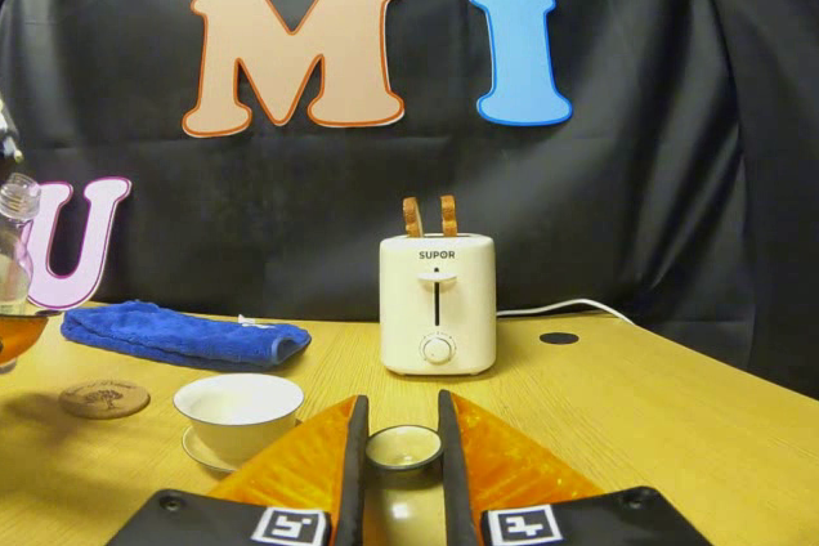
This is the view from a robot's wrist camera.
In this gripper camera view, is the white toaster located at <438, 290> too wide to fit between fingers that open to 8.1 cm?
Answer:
yep
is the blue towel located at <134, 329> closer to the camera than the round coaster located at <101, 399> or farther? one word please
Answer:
farther
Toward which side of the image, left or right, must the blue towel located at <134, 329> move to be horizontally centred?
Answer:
right
